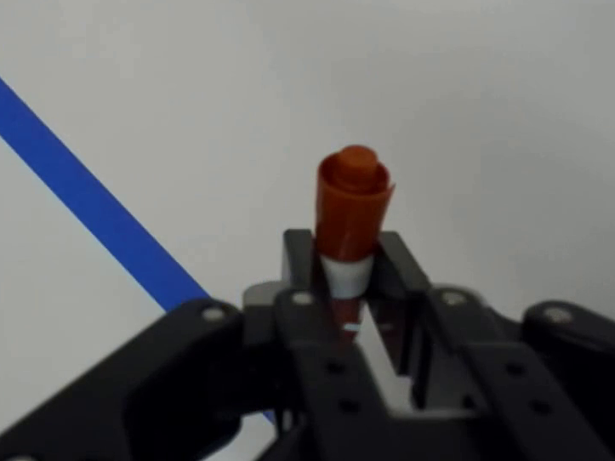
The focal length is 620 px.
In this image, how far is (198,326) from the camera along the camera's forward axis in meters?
0.115

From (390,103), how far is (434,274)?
77mm

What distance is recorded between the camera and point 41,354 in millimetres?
333

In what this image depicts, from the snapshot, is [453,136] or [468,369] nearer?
[468,369]

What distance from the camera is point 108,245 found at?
312mm

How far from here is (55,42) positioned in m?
0.299

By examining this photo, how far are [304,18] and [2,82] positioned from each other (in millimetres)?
164

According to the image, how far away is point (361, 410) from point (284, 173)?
8.03 inches

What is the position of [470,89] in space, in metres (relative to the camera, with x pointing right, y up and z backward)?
(0.066, 0.058, -0.266)

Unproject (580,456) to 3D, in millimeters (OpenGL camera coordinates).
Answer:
(33, -27, -83)

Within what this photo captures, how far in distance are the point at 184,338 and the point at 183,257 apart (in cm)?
19.8

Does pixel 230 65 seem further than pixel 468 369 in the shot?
Yes

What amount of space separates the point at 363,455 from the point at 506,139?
0.212 m

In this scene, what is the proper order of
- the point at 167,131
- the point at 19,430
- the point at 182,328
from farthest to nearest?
the point at 167,131, the point at 182,328, the point at 19,430

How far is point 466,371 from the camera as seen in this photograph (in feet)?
0.343

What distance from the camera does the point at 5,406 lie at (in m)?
0.344

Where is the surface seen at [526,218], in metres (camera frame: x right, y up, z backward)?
(0.089, 0.005, -0.271)

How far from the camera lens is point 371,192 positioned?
0.470 feet

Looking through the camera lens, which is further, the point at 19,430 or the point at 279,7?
the point at 279,7

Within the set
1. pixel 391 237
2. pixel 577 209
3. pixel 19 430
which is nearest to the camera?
pixel 19 430

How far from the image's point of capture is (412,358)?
0.464 ft

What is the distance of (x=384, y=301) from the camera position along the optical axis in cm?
15.8

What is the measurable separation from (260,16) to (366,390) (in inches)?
8.65
